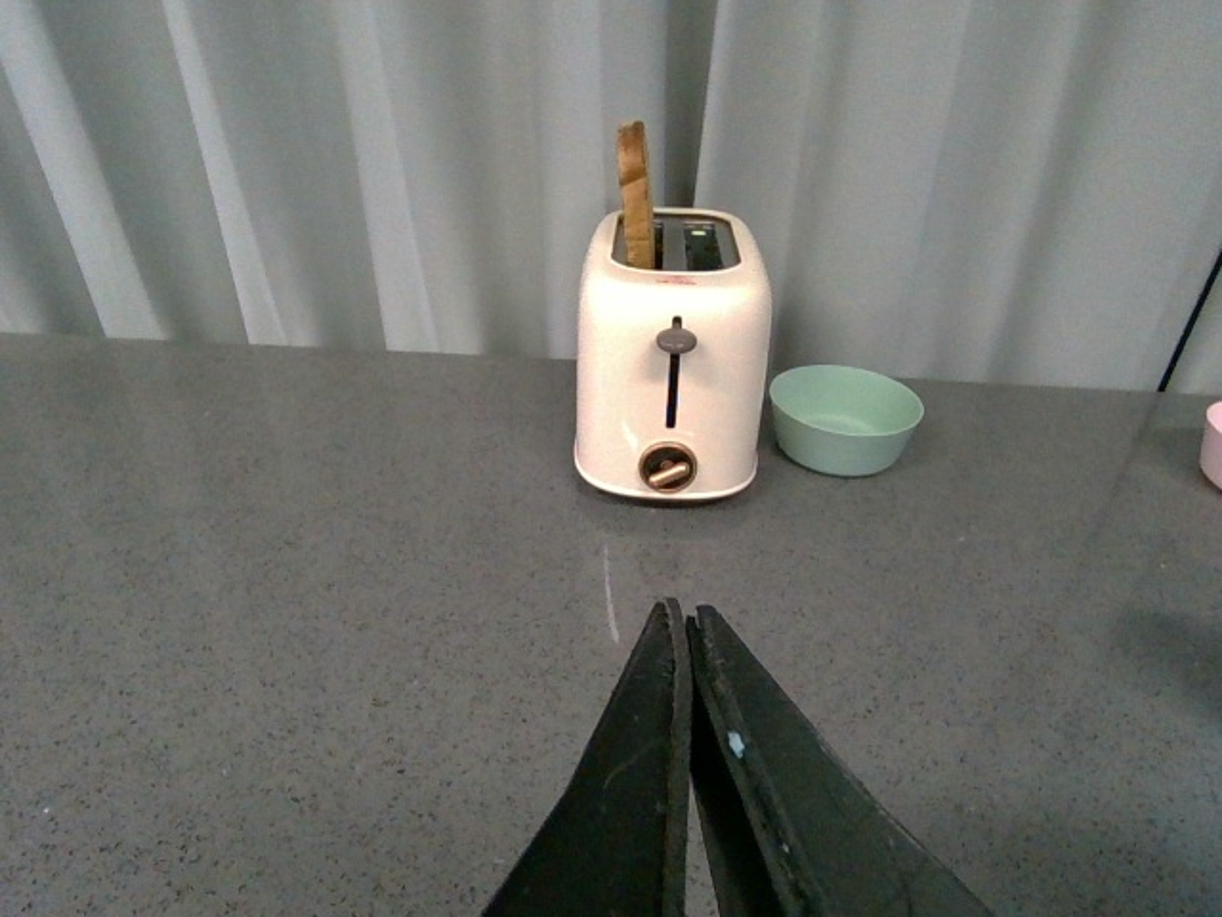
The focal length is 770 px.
I'd like to know the width of the mint-green bowl. Tell me briefly.
In reality, the mint-green bowl is 11 centimetres wide.

Identify the one closer to the camera: the toaster or the mint-green bowl. Tell me briefly.
Of the toaster and the mint-green bowl, the shallower in depth is the toaster.

